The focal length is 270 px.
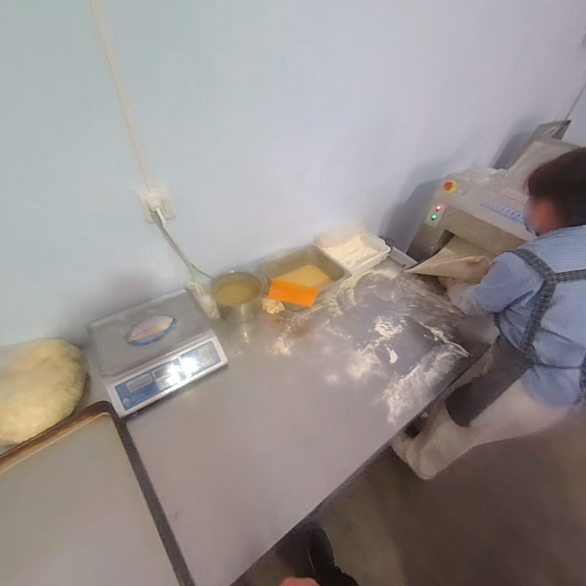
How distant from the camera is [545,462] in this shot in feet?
4.525

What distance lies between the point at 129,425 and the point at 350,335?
0.771 meters

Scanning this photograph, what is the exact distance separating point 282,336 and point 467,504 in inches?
51.37

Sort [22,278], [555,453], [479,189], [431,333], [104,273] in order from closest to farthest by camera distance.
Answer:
[22,278], [104,273], [431,333], [479,189], [555,453]

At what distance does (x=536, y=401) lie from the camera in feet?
2.765

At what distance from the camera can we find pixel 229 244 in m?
1.082

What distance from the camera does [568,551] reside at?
1248 millimetres

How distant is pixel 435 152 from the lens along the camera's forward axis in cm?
164.3

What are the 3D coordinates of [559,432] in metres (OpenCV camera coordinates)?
(1.396, 0.732, 1.433)

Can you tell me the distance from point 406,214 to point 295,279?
100.4cm

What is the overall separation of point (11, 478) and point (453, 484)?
68.86 inches

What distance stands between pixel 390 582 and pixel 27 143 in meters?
1.968

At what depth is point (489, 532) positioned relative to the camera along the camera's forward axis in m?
1.297

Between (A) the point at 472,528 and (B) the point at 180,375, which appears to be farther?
(A) the point at 472,528

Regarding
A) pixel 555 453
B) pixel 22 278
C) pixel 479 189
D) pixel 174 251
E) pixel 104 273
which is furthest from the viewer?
pixel 555 453

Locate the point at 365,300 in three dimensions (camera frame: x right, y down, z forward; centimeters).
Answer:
(32.1, 3.5, 122.0)

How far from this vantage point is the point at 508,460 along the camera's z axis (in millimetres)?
1375

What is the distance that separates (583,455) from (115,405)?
2.167 metres

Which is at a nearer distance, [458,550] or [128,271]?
[128,271]

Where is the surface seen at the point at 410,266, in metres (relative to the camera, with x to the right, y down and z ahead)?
(0.602, -0.138, 1.404)

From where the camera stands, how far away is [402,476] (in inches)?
57.13

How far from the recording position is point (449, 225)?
140.3cm

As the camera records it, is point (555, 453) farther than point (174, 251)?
Yes
